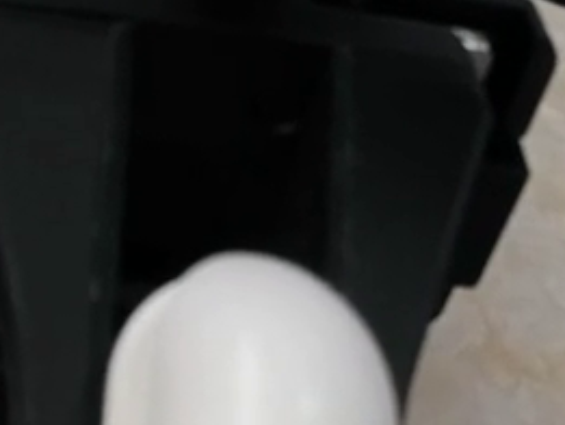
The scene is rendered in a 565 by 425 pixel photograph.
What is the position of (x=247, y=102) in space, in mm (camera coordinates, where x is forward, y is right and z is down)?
(146, -5, -14)

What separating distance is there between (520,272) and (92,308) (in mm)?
413

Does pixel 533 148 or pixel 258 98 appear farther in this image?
pixel 533 148

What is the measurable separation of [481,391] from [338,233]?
0.35 meters

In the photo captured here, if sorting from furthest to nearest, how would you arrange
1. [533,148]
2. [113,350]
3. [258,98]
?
[533,148] > [258,98] > [113,350]

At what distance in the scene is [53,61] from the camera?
12.9 cm

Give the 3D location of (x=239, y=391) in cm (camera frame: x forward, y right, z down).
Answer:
(9.9, -0.4, 1.6)

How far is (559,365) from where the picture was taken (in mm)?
481

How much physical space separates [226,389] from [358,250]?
32 mm

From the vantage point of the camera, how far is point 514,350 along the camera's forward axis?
0.48 meters

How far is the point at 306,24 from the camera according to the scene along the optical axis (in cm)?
14.4

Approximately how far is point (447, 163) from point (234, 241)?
4.5 centimetres

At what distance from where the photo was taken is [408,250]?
0.419ft

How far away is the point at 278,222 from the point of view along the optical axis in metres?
0.16

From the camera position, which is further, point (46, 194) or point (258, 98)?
point (258, 98)

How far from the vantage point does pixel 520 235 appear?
0.52m

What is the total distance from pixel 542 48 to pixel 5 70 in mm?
81

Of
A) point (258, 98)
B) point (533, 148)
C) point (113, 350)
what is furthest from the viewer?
point (533, 148)

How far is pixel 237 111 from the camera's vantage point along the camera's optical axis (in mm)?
147

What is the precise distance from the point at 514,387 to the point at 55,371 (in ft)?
1.24

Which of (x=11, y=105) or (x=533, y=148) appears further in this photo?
(x=533, y=148)

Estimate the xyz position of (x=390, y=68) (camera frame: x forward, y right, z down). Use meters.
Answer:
(0.141, 0.014, -0.018)

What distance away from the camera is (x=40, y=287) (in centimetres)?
11.6
